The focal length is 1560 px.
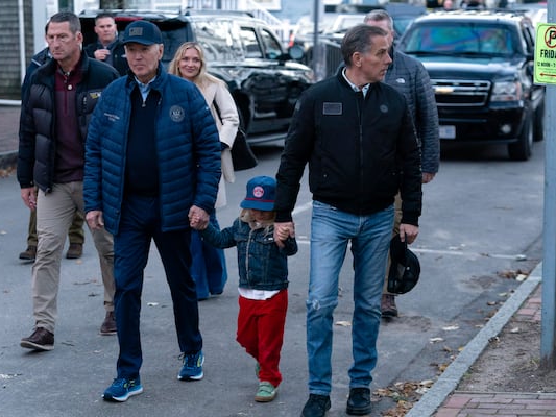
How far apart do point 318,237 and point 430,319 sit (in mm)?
3155

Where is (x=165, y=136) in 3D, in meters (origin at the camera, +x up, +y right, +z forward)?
(0.37, -0.57, 7.83)

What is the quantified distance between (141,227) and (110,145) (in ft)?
1.48

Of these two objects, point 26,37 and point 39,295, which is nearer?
point 39,295

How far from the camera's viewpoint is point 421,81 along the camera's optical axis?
9883 millimetres

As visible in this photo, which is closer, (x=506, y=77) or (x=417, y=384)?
(x=417, y=384)

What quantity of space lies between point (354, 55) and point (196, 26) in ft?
38.7

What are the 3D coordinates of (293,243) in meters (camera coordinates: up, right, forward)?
(-0.17, 0.08, 7.59)

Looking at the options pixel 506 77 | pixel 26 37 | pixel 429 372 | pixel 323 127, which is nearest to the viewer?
pixel 323 127

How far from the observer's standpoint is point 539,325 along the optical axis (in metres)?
9.73

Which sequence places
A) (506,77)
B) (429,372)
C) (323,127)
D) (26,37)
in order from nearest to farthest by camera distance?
(323,127)
(429,372)
(506,77)
(26,37)

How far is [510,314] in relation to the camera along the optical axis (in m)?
10.1

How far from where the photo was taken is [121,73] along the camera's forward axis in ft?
50.6

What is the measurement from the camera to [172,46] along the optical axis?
18641 millimetres

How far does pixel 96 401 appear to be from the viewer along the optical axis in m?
8.00

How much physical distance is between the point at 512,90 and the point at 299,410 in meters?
13.3

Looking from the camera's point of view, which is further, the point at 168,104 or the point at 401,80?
the point at 401,80

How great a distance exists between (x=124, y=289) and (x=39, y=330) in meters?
1.39

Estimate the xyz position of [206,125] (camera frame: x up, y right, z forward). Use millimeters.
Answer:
(428, -371, 8020)

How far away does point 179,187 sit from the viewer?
7903mm

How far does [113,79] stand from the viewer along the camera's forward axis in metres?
9.23

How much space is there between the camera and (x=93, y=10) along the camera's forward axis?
18.9 m

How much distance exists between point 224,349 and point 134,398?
135 centimetres
